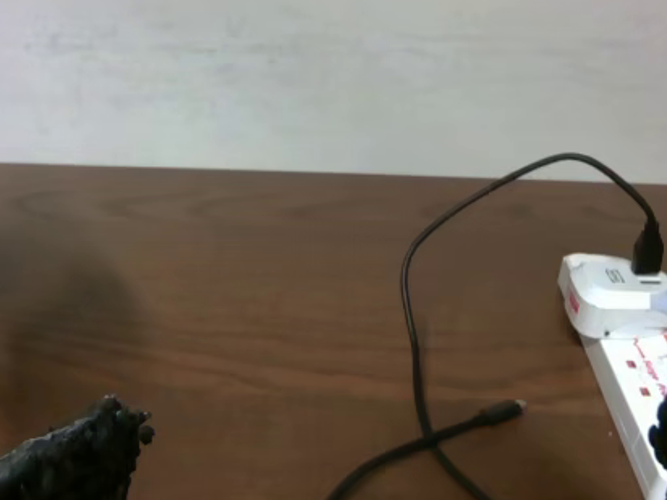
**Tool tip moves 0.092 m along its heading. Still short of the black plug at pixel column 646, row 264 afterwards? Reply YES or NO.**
YES.

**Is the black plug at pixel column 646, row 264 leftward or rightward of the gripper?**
right

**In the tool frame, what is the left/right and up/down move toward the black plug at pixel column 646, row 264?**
Right 0.168 m, then down 0.076 m.

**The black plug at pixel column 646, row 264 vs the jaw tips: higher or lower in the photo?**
Higher.

